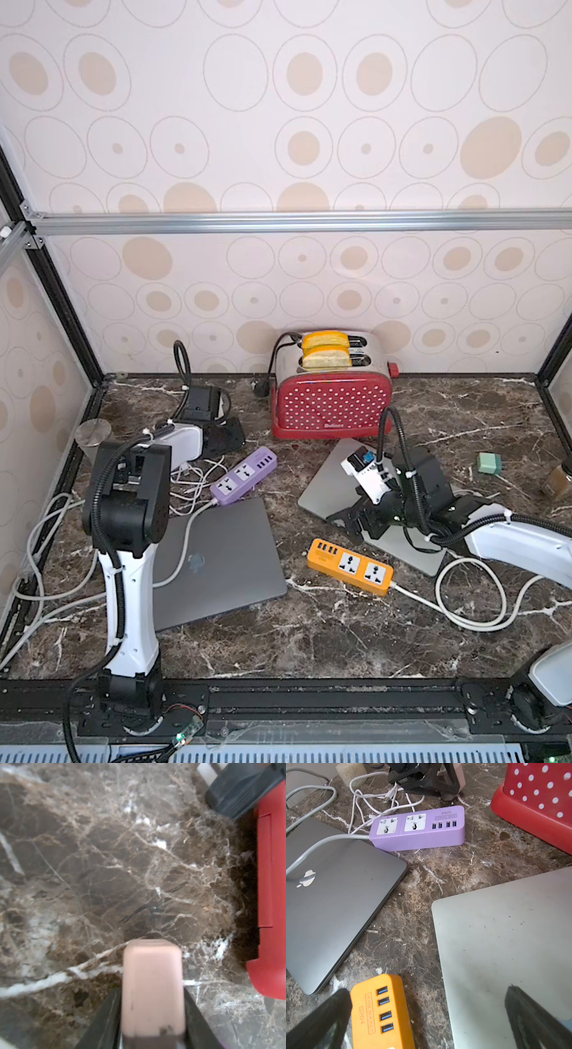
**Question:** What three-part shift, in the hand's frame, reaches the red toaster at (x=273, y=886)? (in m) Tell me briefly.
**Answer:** 0.092 m right, 0.047 m up and 0.049 m forward.

